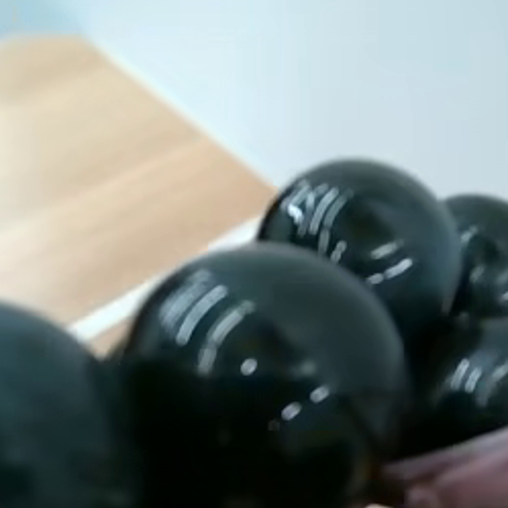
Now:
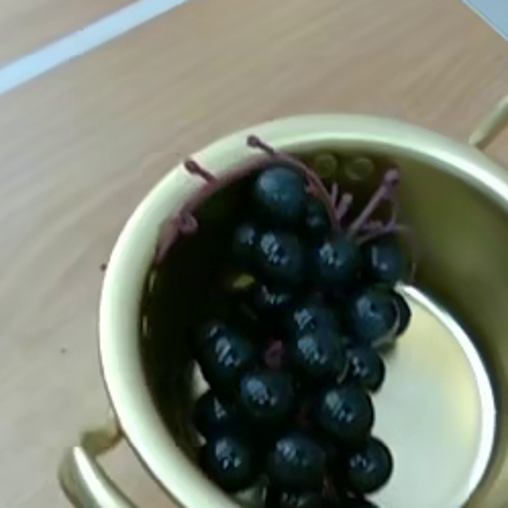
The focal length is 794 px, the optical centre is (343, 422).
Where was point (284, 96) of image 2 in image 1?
hidden
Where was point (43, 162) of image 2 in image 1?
out of view
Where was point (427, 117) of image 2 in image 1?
hidden
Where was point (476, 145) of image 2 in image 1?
out of view
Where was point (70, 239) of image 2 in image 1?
out of view
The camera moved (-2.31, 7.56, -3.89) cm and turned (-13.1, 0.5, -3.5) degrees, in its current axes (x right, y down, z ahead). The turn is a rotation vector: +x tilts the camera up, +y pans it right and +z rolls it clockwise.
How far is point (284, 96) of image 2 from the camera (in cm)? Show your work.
Match in image 1: hidden, so can't triangulate
Depth ~ 36.8 cm
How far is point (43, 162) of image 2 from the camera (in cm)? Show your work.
Match in image 1: out of view, so can't triangulate
Depth ~ 33.6 cm
